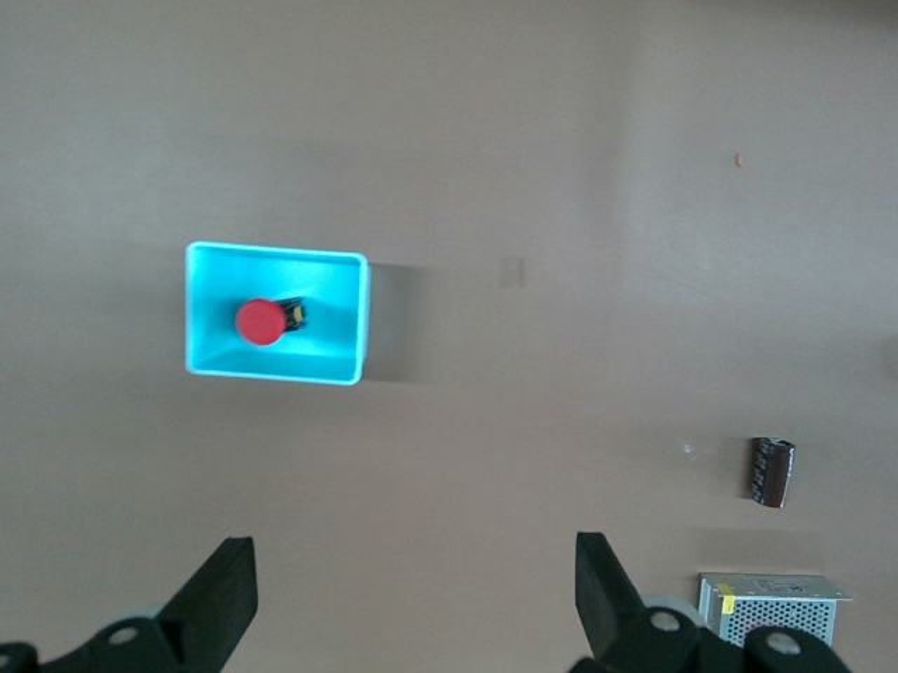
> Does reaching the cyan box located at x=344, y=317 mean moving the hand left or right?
Left.
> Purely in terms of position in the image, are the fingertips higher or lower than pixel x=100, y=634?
Higher.
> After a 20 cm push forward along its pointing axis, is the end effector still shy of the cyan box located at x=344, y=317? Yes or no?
yes
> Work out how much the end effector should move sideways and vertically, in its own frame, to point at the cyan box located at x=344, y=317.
9.3 cm left, 5.5 cm up.
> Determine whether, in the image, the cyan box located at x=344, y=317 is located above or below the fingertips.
Above.
